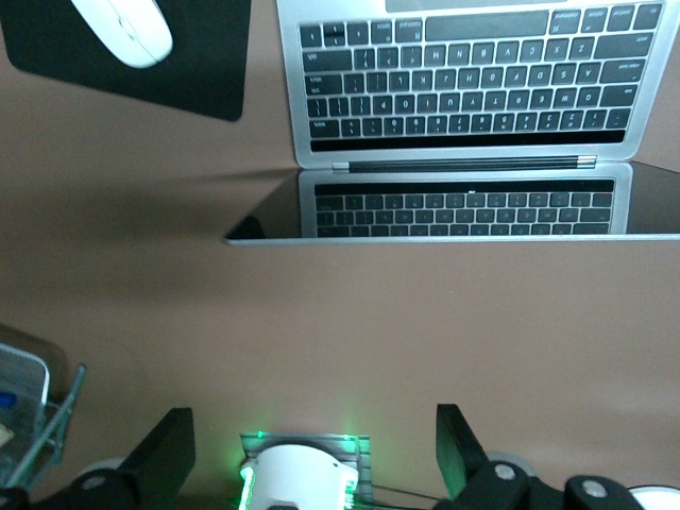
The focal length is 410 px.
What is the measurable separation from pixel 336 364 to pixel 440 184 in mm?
296

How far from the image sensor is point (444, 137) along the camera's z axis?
0.362 m

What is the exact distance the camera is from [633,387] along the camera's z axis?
1.670 ft

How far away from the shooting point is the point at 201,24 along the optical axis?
0.334 m

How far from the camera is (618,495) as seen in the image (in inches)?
3.63

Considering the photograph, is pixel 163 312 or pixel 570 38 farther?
pixel 163 312

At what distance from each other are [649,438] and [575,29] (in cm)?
53.7

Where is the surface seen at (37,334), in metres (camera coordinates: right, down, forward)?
(-0.403, 0.098, 0.538)

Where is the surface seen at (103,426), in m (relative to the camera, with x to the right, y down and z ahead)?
(-0.372, 0.259, 0.633)

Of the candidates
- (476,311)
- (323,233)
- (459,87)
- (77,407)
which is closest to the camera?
(323,233)

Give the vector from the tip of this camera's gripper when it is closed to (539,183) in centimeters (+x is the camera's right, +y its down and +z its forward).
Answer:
(15.8, -12.0, 14.5)

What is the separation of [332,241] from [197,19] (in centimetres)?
24.8

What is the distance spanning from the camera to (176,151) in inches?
15.50

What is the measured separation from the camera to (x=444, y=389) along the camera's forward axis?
53.4 centimetres

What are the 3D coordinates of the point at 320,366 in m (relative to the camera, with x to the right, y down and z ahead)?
(-0.030, 0.137, 0.531)

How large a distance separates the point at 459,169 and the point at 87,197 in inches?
14.85

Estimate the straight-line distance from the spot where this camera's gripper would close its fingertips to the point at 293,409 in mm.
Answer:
444

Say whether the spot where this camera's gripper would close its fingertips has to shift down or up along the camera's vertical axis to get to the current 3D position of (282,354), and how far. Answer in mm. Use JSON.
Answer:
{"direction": "down", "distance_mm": 58}

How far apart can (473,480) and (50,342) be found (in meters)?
0.614

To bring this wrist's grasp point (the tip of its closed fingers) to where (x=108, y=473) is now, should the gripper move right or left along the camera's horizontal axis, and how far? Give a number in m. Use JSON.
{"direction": "left", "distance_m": 0.052}

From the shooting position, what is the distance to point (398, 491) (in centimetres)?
66.3

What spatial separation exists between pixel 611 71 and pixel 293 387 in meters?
0.485

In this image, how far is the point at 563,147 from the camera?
358 millimetres

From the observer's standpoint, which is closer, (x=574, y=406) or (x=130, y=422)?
(x=574, y=406)

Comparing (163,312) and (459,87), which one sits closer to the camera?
(459,87)

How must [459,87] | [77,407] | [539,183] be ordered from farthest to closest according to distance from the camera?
[77,407], [459,87], [539,183]

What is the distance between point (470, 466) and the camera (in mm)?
113
